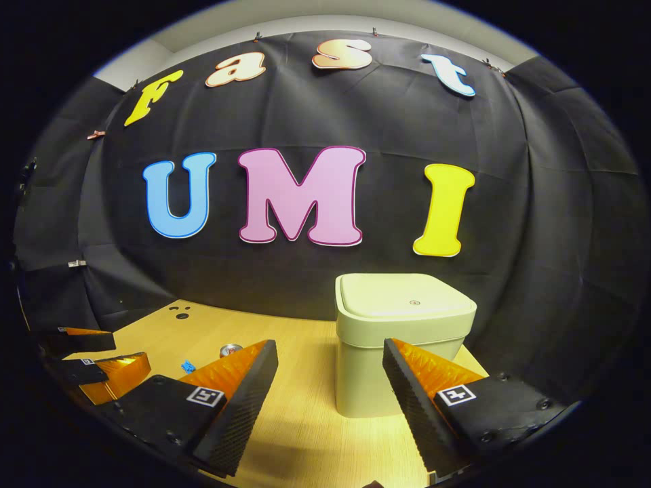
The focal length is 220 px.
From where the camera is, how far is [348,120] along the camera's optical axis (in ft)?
1.67

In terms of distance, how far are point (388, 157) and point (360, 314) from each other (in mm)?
474

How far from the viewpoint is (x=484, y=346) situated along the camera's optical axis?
62.2 centimetres

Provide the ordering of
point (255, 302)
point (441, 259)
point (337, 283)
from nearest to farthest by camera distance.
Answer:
point (337, 283)
point (441, 259)
point (255, 302)

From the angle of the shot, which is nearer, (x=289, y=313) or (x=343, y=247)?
(x=343, y=247)

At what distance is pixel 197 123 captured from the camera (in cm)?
50.4

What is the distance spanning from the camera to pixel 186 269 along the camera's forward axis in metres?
0.69

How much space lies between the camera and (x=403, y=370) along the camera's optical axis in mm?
90

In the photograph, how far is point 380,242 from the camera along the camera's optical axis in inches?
23.62

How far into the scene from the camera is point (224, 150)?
541mm

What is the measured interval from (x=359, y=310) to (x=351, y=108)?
57.9 cm

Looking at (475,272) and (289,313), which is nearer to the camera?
(475,272)

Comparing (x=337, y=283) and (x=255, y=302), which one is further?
(x=255, y=302)

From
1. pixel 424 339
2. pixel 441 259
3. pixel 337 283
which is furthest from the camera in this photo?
pixel 441 259

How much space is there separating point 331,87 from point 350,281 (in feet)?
2.00

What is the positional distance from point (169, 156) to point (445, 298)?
854 mm

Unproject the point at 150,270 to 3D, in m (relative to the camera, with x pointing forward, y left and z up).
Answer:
(0.689, 0.733, -0.118)

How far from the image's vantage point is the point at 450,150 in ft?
1.64

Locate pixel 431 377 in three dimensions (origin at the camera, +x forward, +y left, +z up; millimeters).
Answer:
(78, -52, -74)

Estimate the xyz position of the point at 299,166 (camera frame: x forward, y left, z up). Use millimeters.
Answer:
(552, 71, 238)

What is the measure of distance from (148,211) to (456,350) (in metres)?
0.91

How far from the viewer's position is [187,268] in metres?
0.69

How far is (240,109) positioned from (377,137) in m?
0.42
